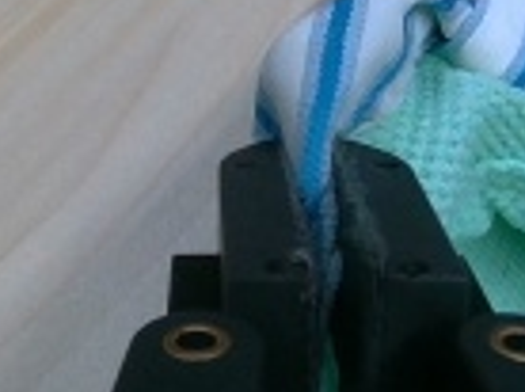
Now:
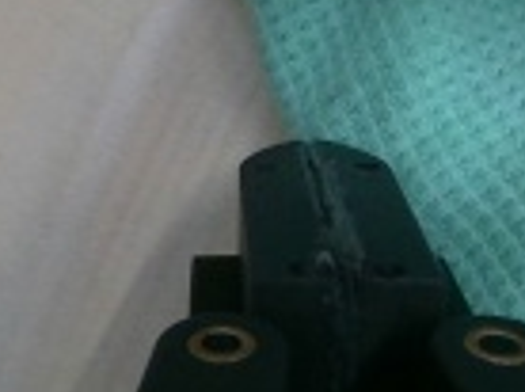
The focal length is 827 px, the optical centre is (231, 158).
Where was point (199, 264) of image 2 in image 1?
on the gripper
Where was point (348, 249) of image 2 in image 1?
on the gripper
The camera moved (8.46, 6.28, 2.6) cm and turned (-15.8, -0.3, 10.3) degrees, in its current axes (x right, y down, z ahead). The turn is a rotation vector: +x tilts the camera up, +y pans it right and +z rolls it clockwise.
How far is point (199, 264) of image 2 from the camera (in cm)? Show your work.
In image 1: it moves with the camera, so can't triangulate
Depth ≈ 8.9 cm
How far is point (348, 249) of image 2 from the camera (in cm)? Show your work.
In image 1: it moves with the camera, so can't triangulate
Depth ≈ 8.0 cm
